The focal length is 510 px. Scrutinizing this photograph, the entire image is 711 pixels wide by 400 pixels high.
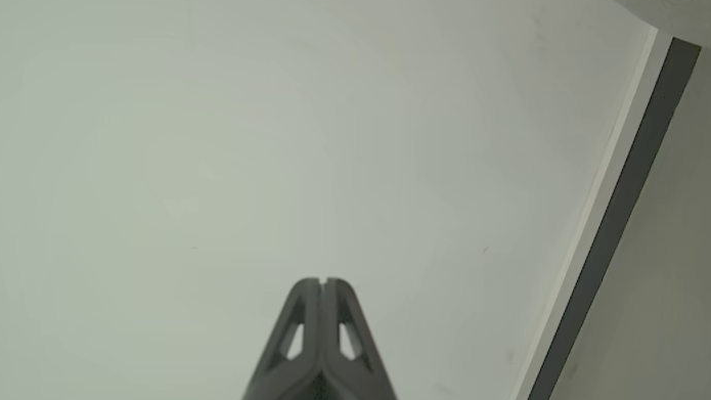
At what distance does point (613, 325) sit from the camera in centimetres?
73.3

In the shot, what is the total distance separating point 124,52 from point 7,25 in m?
0.126

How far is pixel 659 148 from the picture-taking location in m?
0.693

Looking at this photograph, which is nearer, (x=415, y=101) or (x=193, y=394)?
(x=415, y=101)

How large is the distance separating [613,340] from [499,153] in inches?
13.04

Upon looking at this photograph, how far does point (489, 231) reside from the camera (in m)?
0.715

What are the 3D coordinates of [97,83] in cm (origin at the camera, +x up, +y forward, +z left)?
(13.6, 58.2, 30.2)

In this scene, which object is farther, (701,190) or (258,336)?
(258,336)

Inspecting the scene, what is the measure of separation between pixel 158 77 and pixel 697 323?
0.703 metres

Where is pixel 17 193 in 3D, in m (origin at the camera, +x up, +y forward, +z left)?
(0.009, 0.620, 0.436)

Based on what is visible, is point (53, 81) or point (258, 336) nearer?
point (53, 81)

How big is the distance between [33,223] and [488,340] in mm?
688

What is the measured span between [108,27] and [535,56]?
1.616ft

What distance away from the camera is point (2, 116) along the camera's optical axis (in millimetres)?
582

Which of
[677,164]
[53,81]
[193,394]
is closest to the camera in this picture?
[53,81]

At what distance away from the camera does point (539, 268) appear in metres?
0.747

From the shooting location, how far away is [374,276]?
724mm

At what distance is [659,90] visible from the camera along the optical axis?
2.132 ft

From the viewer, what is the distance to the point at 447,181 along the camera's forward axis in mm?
679

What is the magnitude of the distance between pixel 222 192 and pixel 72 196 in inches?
7.63

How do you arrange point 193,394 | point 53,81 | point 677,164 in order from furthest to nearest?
point 193,394 → point 677,164 → point 53,81

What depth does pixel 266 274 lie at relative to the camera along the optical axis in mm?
704

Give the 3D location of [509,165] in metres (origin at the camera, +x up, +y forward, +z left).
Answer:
(0.044, 0.679, -0.201)
